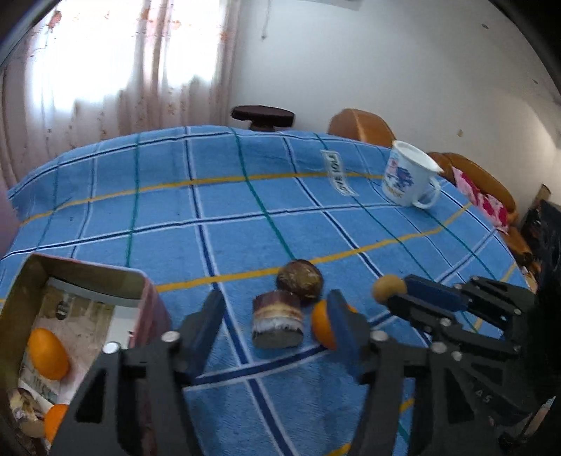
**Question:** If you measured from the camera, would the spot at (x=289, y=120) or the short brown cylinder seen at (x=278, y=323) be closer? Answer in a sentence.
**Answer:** The short brown cylinder seen at (x=278, y=323) is in front.

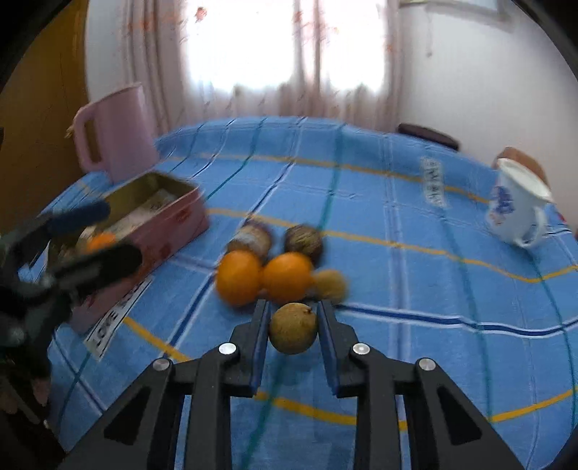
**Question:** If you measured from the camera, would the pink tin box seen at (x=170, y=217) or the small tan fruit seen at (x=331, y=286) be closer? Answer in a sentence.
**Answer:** The small tan fruit is in front.

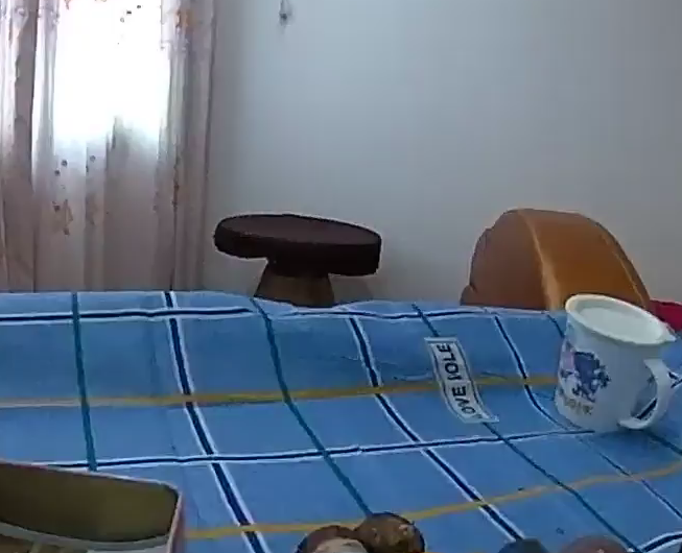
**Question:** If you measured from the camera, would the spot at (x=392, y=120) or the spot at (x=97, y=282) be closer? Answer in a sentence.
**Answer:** The spot at (x=97, y=282) is in front.

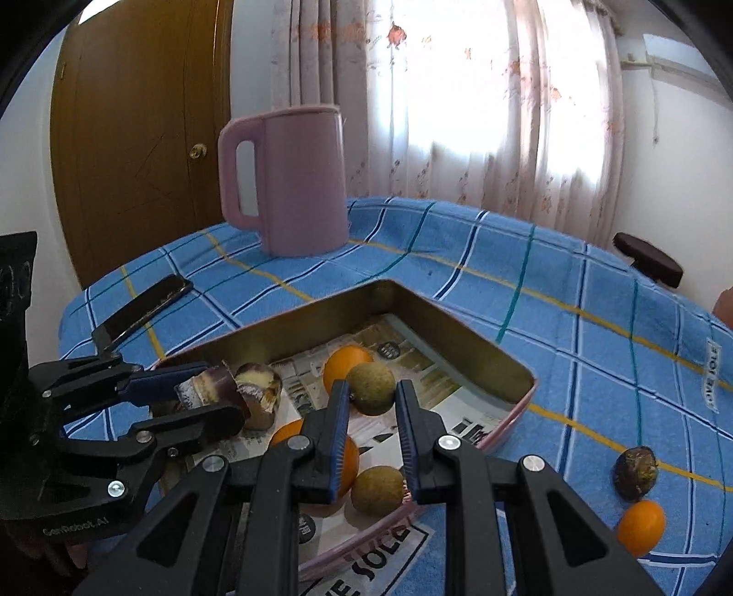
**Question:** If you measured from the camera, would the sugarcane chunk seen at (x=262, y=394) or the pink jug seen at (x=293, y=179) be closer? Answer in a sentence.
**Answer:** The sugarcane chunk is in front.

